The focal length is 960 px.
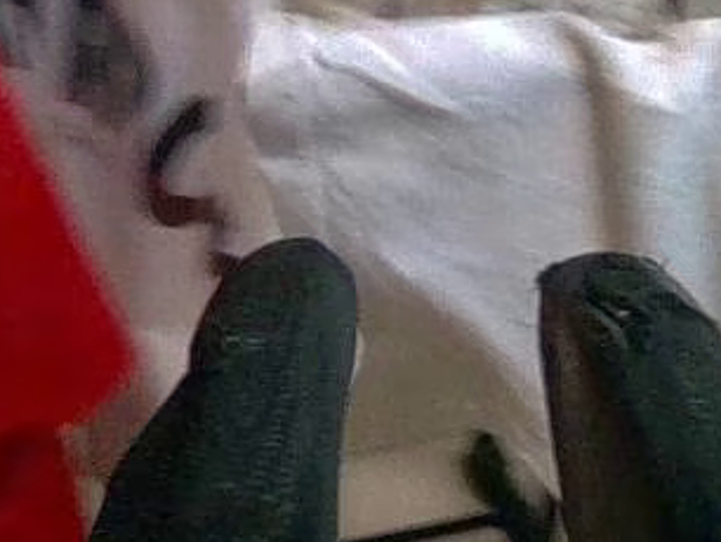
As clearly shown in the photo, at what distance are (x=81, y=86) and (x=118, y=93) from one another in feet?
0.150

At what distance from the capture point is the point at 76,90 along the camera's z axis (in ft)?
1.935

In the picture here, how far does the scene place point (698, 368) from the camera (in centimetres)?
7.3

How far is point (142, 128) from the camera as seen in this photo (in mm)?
545

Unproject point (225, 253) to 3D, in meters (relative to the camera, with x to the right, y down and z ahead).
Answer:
(-0.073, -0.010, 0.518)

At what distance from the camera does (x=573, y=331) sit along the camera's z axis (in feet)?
0.274

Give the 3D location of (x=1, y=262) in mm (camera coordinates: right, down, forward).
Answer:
(-182, -4, 485)

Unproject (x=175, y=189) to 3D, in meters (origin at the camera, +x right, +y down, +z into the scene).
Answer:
(-0.105, -0.046, 0.541)

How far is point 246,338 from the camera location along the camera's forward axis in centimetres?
7.7

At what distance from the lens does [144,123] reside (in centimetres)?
54.2

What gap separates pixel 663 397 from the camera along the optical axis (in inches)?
2.79

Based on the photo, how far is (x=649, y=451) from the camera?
0.068m

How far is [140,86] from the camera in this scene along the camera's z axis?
0.535 m
